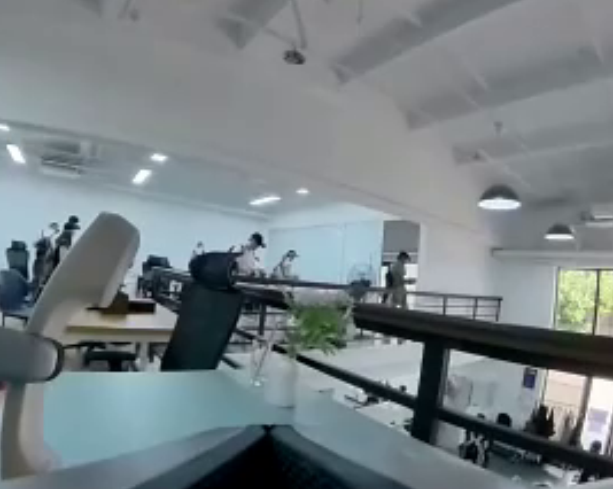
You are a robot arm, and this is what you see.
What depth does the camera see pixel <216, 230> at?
~5.52 m

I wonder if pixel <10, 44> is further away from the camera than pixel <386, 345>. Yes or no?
No

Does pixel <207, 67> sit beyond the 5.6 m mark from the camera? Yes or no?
No

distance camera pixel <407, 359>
~5.04 m

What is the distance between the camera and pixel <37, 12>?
~2.50 m

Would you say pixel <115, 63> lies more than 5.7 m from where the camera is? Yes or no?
No

